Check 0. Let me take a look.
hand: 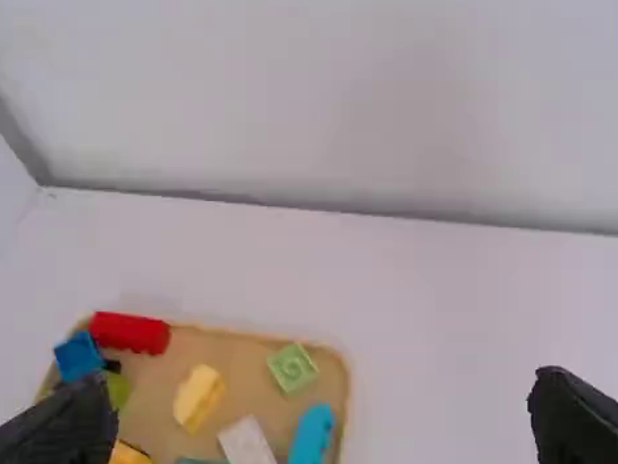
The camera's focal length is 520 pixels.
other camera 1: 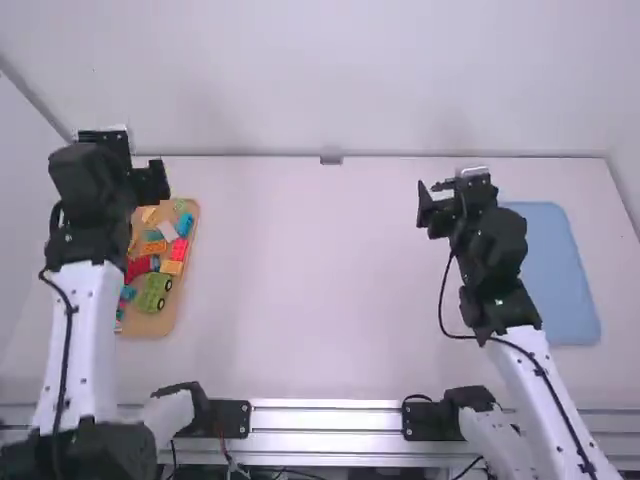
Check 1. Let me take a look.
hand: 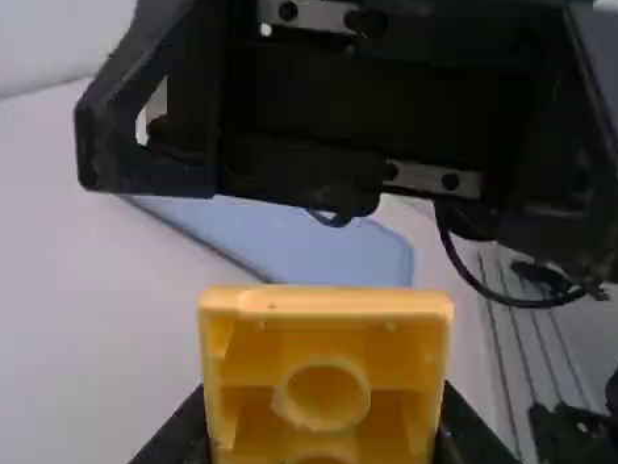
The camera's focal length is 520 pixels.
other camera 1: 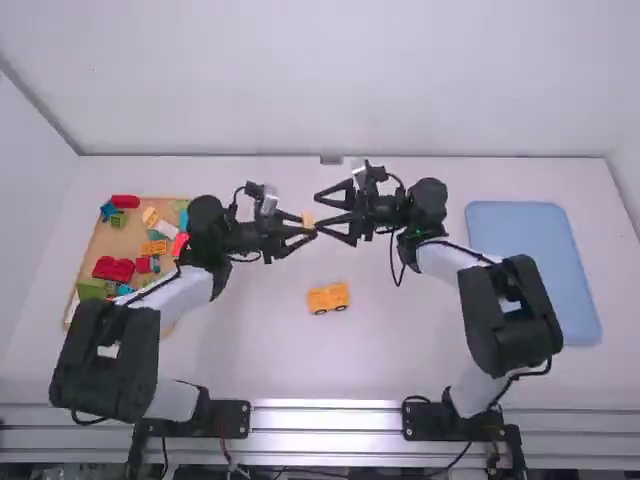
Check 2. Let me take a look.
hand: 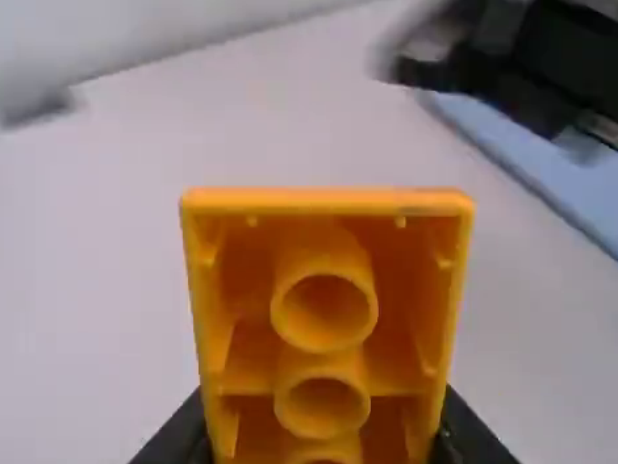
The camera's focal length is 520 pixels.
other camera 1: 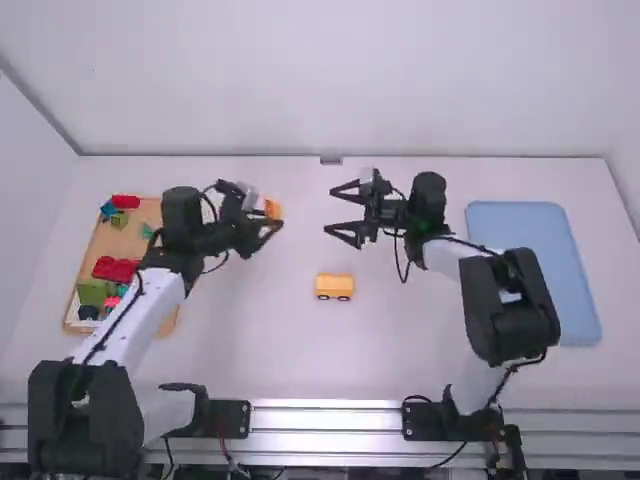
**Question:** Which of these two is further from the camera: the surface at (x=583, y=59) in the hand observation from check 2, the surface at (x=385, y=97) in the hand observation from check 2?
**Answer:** Of the surface at (x=583, y=59) in the hand observation from check 2 and the surface at (x=385, y=97) in the hand observation from check 2, the one sitting further away is the surface at (x=385, y=97) in the hand observation from check 2.

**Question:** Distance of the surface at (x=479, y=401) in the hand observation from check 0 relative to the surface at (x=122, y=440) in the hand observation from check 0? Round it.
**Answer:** In the real scene, the surface at (x=122, y=440) in the hand observation from check 0 and the surface at (x=479, y=401) in the hand observation from check 0 are separated by 30 cm, point to point.

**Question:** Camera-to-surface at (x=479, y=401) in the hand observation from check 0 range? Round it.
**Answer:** The depth of the surface at (x=479, y=401) in the hand observation from check 0 is 43 cm.

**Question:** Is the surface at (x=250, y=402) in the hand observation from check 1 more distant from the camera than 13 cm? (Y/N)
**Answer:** N.

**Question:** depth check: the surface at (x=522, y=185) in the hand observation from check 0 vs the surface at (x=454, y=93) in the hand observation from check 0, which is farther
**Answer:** Of the surface at (x=522, y=185) in the hand observation from check 0 and the surface at (x=454, y=93) in the hand observation from check 0, the more remote from the camera is the surface at (x=522, y=185) in the hand observation from check 0.

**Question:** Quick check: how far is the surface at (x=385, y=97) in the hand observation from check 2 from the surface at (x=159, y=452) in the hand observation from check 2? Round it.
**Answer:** The estimated distance from the surface at (x=159, y=452) in the hand observation from check 2 to the surface at (x=385, y=97) in the hand observation from check 2 is 55 cm.

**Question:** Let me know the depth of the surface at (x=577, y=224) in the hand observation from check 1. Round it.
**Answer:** The surface at (x=577, y=224) in the hand observation from check 1 sits 10 cm from the camera.

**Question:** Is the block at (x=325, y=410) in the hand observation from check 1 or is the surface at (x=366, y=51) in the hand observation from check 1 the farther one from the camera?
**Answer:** Between the surface at (x=366, y=51) in the hand observation from check 1 and the block at (x=325, y=410) in the hand observation from check 1, the one that lies farther from the camera is the surface at (x=366, y=51) in the hand observation from check 1.

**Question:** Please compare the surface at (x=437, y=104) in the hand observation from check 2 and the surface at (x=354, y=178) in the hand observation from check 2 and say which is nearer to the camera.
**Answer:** Out of the surface at (x=437, y=104) in the hand observation from check 2 and the surface at (x=354, y=178) in the hand observation from check 2, closest to the camera is the surface at (x=354, y=178) in the hand observation from check 2.

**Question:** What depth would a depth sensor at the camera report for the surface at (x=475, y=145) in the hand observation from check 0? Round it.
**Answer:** The distance from the camera to the surface at (x=475, y=145) in the hand observation from check 0 is 48 cm.

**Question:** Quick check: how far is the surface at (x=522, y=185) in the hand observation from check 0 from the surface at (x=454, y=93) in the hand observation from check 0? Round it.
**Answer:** The Euclidean distance from the surface at (x=522, y=185) in the hand observation from check 0 to the surface at (x=454, y=93) in the hand observation from check 0 measures 14 cm.

